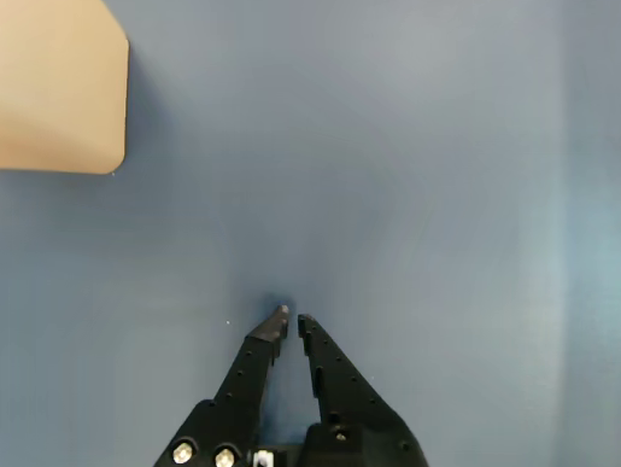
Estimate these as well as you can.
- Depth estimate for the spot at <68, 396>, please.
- It's about 13.6 centimetres away.
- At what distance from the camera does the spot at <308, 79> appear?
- 17.0 centimetres from the camera.
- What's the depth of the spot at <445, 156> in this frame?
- Looks like 17.4 centimetres.
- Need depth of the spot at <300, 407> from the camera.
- The depth is 15.1 centimetres.
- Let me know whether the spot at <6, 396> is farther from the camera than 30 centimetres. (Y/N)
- N.
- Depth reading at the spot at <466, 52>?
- 18.2 centimetres, roughly.
